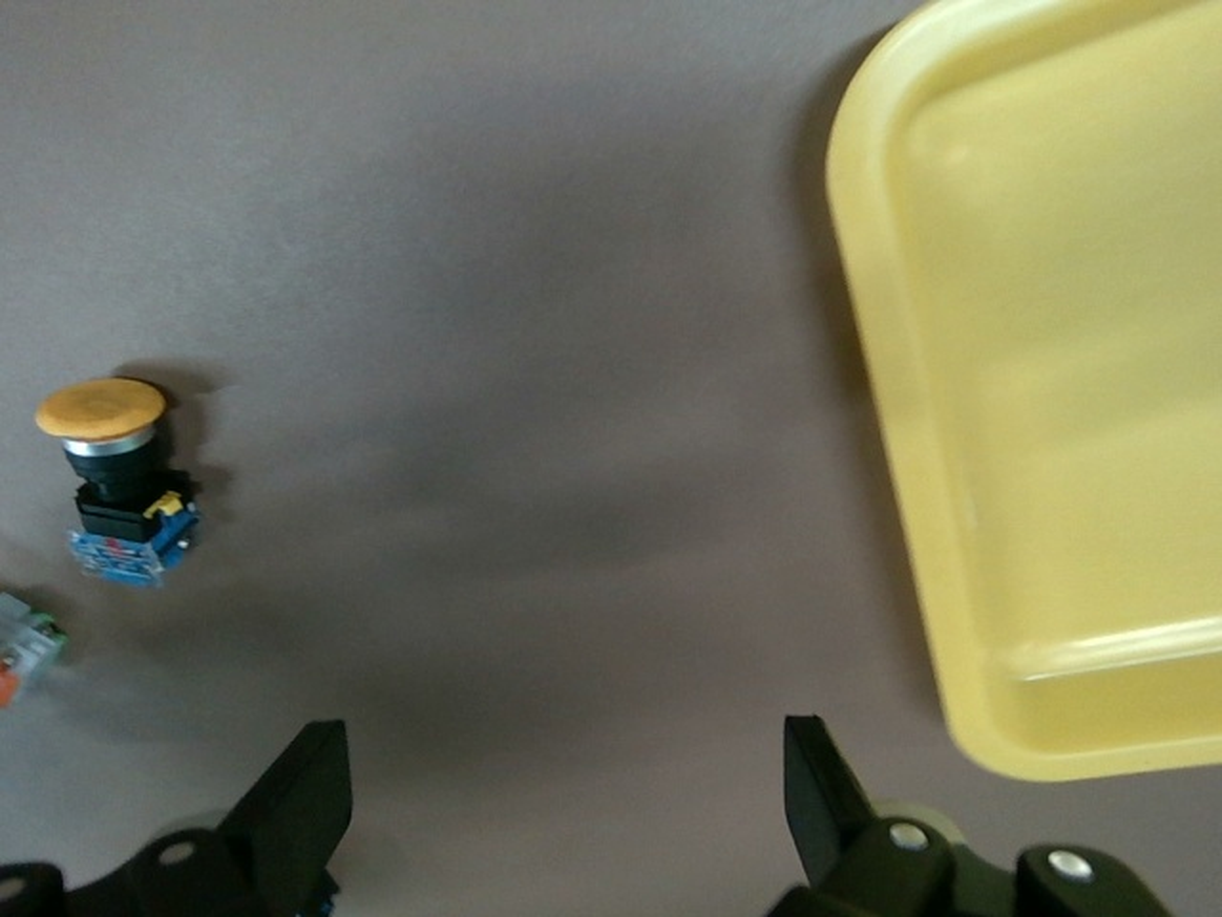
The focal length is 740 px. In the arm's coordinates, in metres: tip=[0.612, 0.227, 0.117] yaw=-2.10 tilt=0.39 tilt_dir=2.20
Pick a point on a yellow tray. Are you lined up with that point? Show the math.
Yellow tray: pixel (1024, 161)
Going straight down, the gripper lands at: (633, 479)
Error right in the image ≈ 0.111 m
Error up in the image ≈ 0.108 m
Image right, in the arm's axes = (cos(yaw), sin(yaw)) = (cos(-2.10), sin(-2.10)) = (-0.505, -0.863)
Image up, in the arm's axes = (-sin(yaw), cos(yaw)) = (0.863, -0.505)
Move = error right · image right + error up · image up = 0.111 · (-0.505, -0.863) + 0.108 · (0.863, -0.505) = (0.037, -0.150) m
Goal = tip + move = (0.612, 0.227) + (0.037, -0.150) = (0.649, 0.077) m
Distance to move = √(0.037² + (-0.150)²) = 0.154 m
Lined up (within 0.02 m)? 0.154 ≥ 0.02, so no
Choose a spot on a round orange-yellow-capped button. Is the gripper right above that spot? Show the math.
Round orange-yellow-capped button: pixel (100, 409)
Going straight down, the gripper lands at: (633, 479)
Error right in the image ≈ -0.185 m
Error up in the image ≈ 0.029 m
Image right, in the arm's axes = (cos(yaw), sin(yaw)) = (cos(-2.10), sin(-2.10)) = (-0.505, -0.863)
Image up, in the arm's axes = (-sin(yaw), cos(yaw)) = (0.863, -0.505)
Move = error right · image right + error up · image up = -0.185 · (-0.505, -0.863) + 0.029 · (0.863, -0.505) = (0.118, 0.145) m
Goal = tip + move = (0.612, 0.227) + (0.118, 0.145) = (0.730, 0.372) m
Distance to move = √(0.118² + 0.145²) = 0.187 m
Lined up (within 0.02 m)? 0.187 ≥ 0.02, so no
